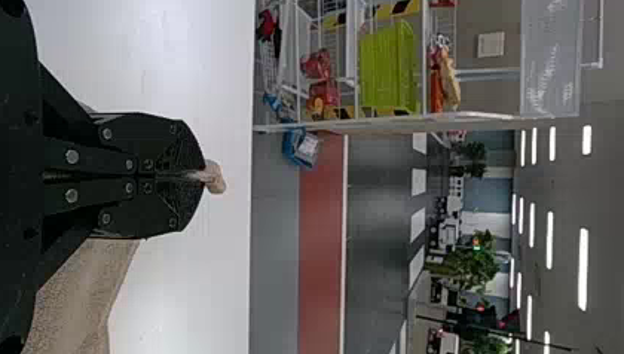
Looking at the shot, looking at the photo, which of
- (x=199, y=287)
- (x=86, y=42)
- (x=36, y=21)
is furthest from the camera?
(x=199, y=287)

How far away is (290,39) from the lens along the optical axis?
187.9 centimetres

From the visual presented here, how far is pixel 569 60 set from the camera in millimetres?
1219

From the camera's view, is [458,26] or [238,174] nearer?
[238,174]

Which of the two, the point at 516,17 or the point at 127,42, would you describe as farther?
the point at 516,17

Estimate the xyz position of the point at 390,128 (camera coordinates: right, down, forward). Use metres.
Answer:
(0.588, -0.365, 2.430)

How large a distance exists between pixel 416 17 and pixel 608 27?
2.922 ft

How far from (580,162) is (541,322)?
4.29 metres

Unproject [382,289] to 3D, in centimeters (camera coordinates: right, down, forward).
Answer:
(99.0, 157.8, 451.9)

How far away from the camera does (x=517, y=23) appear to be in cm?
165.8

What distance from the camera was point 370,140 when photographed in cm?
389.7

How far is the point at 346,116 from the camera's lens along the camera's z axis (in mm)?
2114

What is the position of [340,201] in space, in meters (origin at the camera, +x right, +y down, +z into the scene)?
(0.275, 0.234, 3.077)

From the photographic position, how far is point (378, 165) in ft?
13.87

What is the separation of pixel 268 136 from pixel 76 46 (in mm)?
1687

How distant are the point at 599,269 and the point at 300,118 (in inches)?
205.51

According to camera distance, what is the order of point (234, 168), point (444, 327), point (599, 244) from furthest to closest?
point (444, 327) → point (599, 244) → point (234, 168)

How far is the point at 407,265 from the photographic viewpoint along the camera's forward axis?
613.8 cm

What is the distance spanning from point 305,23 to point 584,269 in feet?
18.49

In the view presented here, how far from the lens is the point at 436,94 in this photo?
1.22 metres

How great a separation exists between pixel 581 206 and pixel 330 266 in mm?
4782

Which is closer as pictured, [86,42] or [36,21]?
[36,21]

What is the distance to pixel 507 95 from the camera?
1.68 m
